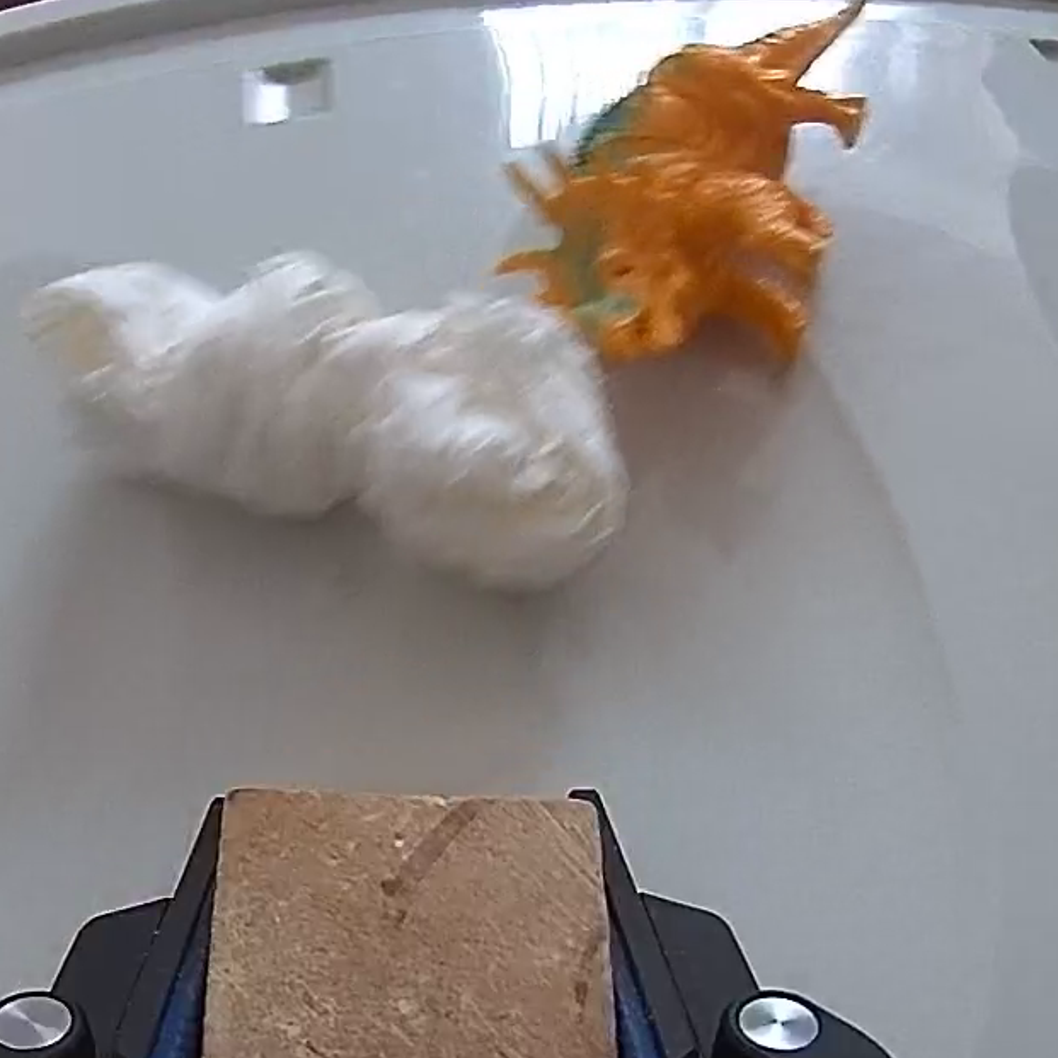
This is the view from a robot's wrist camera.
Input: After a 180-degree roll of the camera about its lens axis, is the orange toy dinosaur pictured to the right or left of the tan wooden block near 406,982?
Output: Left
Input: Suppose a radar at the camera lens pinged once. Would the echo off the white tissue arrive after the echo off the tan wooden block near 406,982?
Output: Yes
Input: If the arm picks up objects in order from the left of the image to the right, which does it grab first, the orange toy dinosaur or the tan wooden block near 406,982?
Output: The tan wooden block
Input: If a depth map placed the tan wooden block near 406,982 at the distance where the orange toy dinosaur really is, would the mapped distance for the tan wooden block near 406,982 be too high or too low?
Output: Too high
